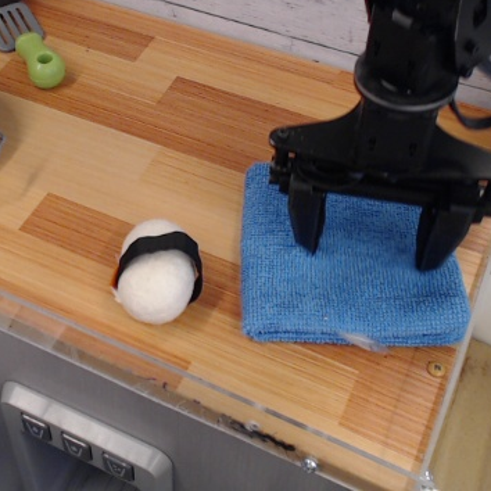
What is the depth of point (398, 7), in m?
0.309
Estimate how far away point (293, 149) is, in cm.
37.2
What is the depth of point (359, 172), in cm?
38.4
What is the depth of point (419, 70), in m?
0.314
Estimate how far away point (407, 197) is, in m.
0.379
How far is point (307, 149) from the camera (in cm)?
37.1
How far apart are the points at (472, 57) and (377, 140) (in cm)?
5.4
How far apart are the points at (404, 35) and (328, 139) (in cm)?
7.5
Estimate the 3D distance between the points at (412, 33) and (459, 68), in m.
0.023
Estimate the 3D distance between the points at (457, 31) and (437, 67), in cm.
2.5
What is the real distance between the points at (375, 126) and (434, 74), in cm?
3.6
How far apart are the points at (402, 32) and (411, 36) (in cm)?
0.4
